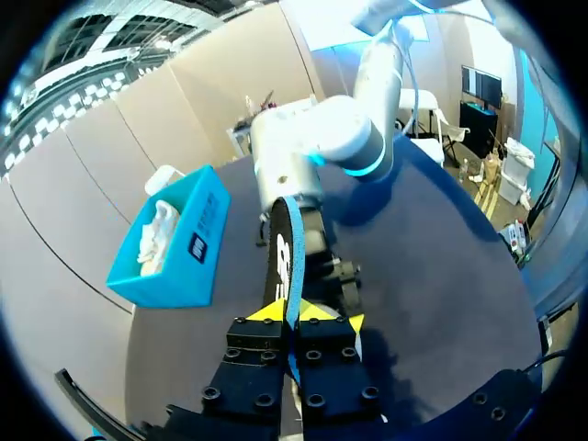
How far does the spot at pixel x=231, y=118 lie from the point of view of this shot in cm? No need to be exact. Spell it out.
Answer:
one hundred ninety-eight centimetres
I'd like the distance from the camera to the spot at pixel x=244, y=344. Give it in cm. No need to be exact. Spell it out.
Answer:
seven centimetres
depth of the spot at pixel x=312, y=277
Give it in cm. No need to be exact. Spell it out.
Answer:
twenty-four centimetres
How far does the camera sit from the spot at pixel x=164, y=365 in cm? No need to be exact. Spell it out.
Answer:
twenty-eight centimetres
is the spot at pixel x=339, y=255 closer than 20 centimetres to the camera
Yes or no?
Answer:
no
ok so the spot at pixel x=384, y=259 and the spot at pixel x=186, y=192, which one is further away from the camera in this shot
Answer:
the spot at pixel x=186, y=192
